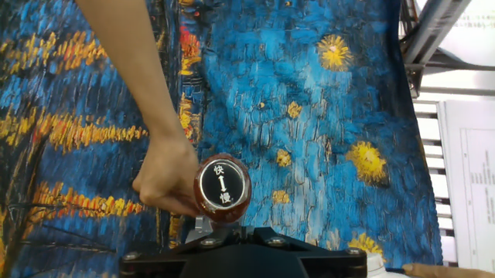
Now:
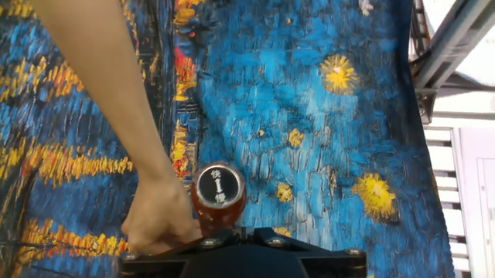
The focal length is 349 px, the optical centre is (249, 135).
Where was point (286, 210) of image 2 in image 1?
[285, 174]
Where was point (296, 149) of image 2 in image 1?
[295, 120]
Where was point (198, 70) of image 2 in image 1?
[202, 47]
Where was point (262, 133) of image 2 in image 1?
[263, 105]
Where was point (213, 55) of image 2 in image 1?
[216, 33]
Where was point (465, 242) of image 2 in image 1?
[449, 203]
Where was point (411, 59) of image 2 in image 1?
[400, 38]
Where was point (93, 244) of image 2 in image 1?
[102, 205]
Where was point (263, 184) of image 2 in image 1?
[264, 150]
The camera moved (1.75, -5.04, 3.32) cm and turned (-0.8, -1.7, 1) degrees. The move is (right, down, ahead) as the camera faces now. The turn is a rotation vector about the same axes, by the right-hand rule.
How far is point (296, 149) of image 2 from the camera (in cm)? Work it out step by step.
In image 1: (295, 120)
Lens distortion: small
Without the rotation = (295, 120) rotated by (0.8, 1.7, -1) degrees = (305, 114)
Parallax in y = 114 − 149 = -35 px
Pixels from centre = 114 − 135 = -21 px
Depth = (focal length × move down − pixels from centre × move ahead) ÷ parallax = (349 × (-5.04) − (-21) × 3.32) ÷ (-35) = (-1758.96 − (-69.72)) ÷ (-35) = -1689.24 ÷ (-35) = 48.3 cm
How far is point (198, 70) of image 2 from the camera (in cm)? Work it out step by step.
In image 1: (202, 47)
Lens distortion: small
Without the rotation = (202, 47) rotated by (0.8, 1.7, -1) degrees = (211, 43)
Parallax in y = 43 − 70 = -27 px
Pixels from centre = 43 − 135 = -92 px
Depth = (focal length × move down − pixels from centre × move ahead) ÷ parallax = (349 × (-5.04) − (-92) × 3.32) ÷ (-27) = (-1758.96 − (-305.44)) ÷ (-27) = -1453.52 ÷ (-27) = 53.8 cm
